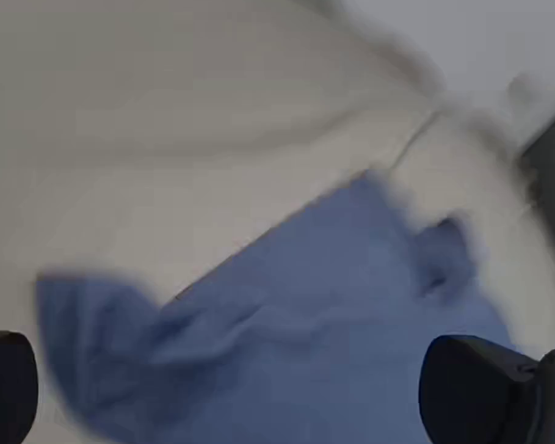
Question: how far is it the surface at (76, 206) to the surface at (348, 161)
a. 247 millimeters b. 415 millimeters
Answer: b

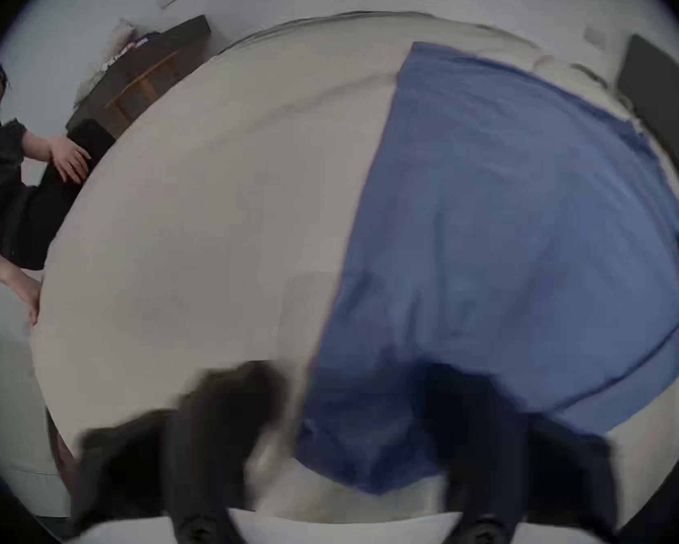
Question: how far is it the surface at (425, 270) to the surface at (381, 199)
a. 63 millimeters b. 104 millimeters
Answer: a

